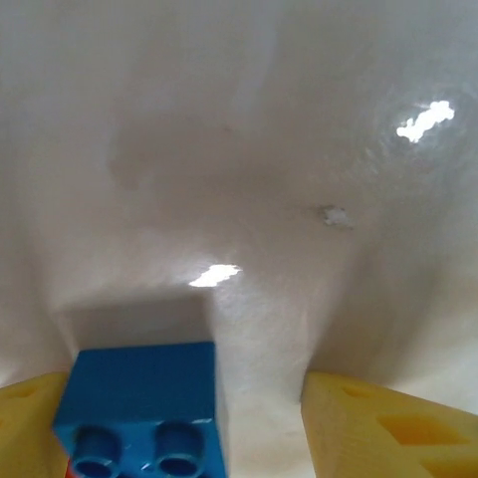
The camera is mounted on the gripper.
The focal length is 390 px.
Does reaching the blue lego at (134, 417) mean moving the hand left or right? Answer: left
